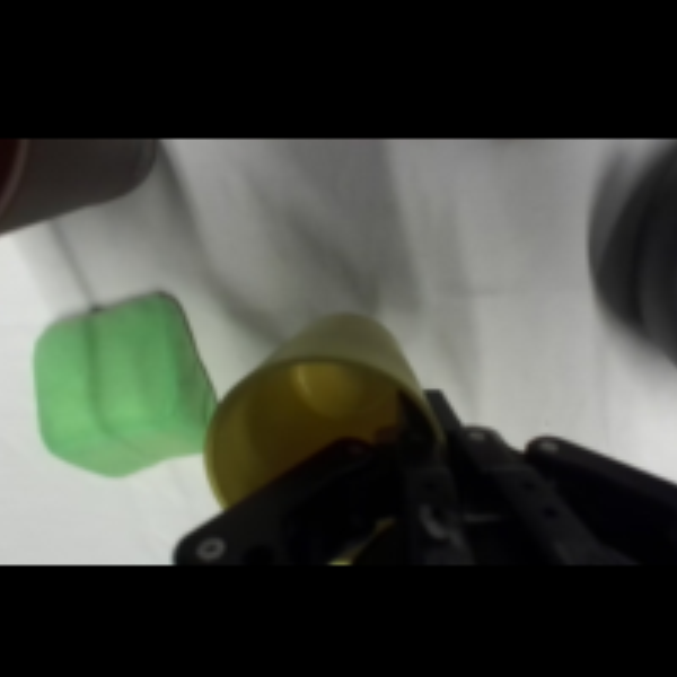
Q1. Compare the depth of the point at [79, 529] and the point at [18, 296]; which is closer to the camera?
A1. point at [18, 296]

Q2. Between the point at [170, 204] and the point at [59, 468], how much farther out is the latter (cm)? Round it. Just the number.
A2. 4

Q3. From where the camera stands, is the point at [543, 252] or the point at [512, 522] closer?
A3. point at [512, 522]

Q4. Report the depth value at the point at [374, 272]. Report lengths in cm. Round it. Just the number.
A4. 24

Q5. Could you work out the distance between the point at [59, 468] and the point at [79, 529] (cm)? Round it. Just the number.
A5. 5

